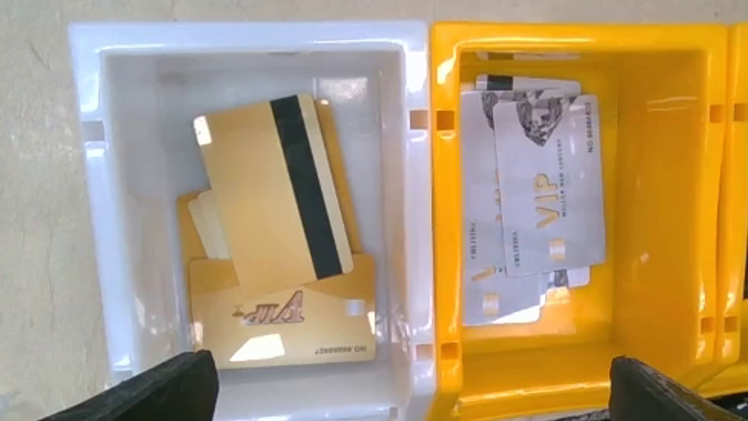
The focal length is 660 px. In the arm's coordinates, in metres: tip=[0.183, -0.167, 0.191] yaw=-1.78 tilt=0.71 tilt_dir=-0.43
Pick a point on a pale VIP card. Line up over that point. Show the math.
Pale VIP card: at (546, 123)
Spot straight below the gripper: (357, 253)
Error right in the image ≈ 0.093 m
Error up in the image ≈ 0.064 m
Image right, in the arm's axes = (cos(yaw), sin(yaw)) = (cos(-1.78), sin(-1.78)) = (-0.208, -0.978)
Image up, in the arm's axes = (-sin(yaw), cos(yaw)) = (0.978, -0.208)
Move = error right · image right + error up · image up = 0.093 · (-0.208, -0.978) + 0.064 · (0.978, -0.208) = (0.043, -0.104) m
Target = tip + move = (0.183, -0.167) + (0.043, -0.104) = (0.226, -0.271) m
Distance to move = √(0.043² + (-0.104)²) = 0.113 m
Lined up before the move (within 0.02 m)? 0.113 ≥ 0.02, so no
